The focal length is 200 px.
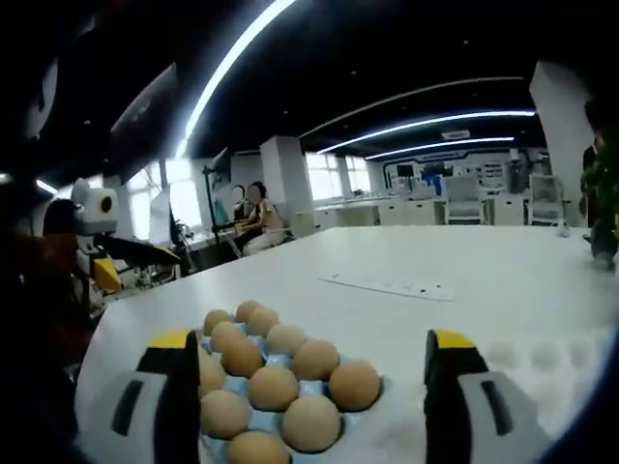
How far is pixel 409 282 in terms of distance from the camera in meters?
0.348

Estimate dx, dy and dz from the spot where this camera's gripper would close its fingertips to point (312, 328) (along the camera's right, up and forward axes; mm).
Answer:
(-10, -73, 147)

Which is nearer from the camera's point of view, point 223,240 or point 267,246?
point 223,240

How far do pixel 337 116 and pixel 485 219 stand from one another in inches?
133.58

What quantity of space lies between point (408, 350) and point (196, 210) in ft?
15.569

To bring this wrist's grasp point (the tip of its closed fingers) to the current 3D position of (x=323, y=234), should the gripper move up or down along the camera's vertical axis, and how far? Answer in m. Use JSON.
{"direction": "up", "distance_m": 0.080}

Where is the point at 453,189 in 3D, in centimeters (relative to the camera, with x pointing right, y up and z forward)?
(156.8, 55.2, 182.1)

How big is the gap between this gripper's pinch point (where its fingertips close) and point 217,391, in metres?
0.107

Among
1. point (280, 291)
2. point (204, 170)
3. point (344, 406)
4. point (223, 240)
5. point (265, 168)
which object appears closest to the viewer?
point (344, 406)

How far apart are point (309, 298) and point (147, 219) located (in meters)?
4.524

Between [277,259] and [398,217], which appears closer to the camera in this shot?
[277,259]

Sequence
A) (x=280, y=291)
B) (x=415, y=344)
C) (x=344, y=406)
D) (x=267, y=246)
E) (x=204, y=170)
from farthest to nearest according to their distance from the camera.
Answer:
1. (x=267, y=246)
2. (x=204, y=170)
3. (x=280, y=291)
4. (x=415, y=344)
5. (x=344, y=406)

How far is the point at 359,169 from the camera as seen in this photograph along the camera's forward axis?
20.904 feet

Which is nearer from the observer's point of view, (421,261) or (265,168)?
(421,261)

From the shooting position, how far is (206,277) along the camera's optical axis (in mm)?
598

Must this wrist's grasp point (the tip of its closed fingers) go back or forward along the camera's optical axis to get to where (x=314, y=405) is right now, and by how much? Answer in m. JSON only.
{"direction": "back", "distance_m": 0.026}

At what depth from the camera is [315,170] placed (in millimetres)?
5903

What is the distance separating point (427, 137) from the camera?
4997mm

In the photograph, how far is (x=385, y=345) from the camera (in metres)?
0.206

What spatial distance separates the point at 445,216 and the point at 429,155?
5.227m

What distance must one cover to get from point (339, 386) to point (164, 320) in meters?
0.396

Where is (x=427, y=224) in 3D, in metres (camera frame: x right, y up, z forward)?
(1.379, 0.175, 2.142)

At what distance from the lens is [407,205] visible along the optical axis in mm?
2300

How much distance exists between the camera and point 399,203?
7.804 feet

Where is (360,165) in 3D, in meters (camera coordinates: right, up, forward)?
(1.617, 2.485, 6.408)

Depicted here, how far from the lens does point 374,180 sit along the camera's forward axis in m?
6.501

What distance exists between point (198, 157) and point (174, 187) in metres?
0.958
